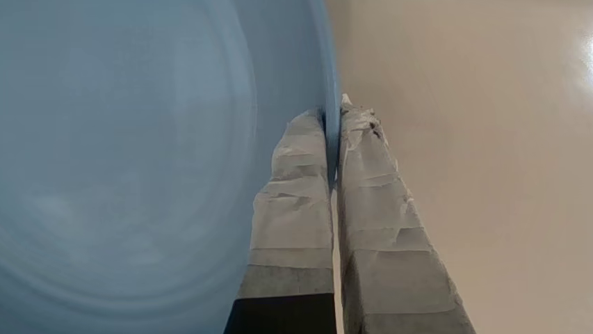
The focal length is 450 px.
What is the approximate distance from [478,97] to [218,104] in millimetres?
104

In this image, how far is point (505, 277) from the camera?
20.1 centimetres

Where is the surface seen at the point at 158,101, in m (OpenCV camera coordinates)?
(-0.057, -0.027, 0.185)

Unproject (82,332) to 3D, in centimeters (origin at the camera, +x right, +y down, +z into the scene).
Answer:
(-9.3, 7.2, 19.8)

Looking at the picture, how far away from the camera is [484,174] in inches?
7.35

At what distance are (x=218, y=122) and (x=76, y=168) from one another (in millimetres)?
70

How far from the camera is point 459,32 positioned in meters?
0.169

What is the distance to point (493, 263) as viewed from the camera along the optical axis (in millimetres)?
199

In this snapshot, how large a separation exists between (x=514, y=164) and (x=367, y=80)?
0.233 feet

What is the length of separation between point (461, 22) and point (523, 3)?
24 mm

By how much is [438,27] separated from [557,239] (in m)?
0.106

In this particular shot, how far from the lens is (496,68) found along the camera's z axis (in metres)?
0.173

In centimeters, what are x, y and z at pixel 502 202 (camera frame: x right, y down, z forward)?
(8.8, 1.5, 19.0)

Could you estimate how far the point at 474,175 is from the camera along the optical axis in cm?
18.7

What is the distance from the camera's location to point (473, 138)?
182 mm

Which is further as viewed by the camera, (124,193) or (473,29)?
(124,193)

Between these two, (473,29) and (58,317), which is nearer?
(473,29)

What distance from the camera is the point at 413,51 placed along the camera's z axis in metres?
0.172

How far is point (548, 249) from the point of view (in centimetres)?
19.6
